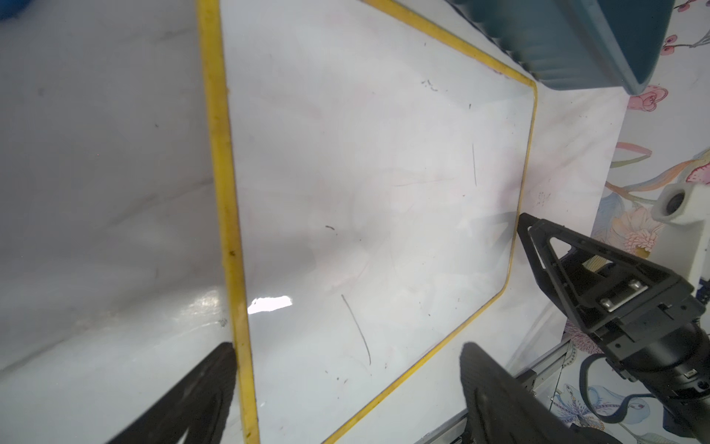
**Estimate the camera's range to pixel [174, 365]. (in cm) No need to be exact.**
12 cm

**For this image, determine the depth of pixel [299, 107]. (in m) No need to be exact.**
0.12 m

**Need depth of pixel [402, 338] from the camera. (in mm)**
208 mm

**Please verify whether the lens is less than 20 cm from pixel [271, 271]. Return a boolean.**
true

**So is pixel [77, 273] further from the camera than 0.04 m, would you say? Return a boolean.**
true

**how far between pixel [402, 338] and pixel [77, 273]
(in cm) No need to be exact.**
20 cm

